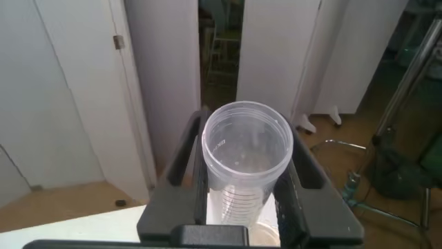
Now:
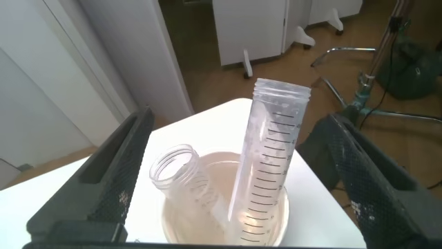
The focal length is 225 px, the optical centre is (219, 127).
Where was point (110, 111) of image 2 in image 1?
[138, 158]
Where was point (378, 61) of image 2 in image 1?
[363, 164]
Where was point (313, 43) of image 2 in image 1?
[314, 131]
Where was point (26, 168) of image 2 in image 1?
[37, 189]
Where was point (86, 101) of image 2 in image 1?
[121, 145]
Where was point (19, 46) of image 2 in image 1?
[87, 94]
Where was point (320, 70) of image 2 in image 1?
[317, 156]
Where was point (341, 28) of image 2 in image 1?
[339, 123]
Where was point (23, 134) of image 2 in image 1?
[51, 158]
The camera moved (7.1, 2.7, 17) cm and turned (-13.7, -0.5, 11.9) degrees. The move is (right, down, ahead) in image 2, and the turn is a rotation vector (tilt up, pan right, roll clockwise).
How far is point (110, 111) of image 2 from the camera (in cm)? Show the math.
Same point in image 1: (138, 158)
Lens distortion: small
Without the rotation = (138, 158) rotated by (13.7, 0.5, -11.9) degrees = (144, 120)
Disparity in x = 144 - 110 = 34 px
Pixels from centre = 144 - 219 = -75 px
Depth = (focal length × move right - pixels from centre × move ahead) / disparity = (225 × 7.1 - (-75) × 17) / 34 = (1597.5 - (-1275)) / 34 = 2872.5 / 34 = 84.5 cm
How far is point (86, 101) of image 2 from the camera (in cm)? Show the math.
Same point in image 1: (121, 145)
Lens distortion: small
Without the rotation = (121, 145) rotated by (13.7, 0.5, -11.9) degrees = (124, 111)
Disparity in x = 124 - 86 = 38 px
Pixels from centre = 124 - 219 = -95 px
Depth = (focal length × move right - pixels from centre × move ahead) / disparity = (225 × 7.1 - (-95) × 17) / 38 = (1597.5 - (-1615)) / 38 = 3212.5 / 38 = 84.5 cm
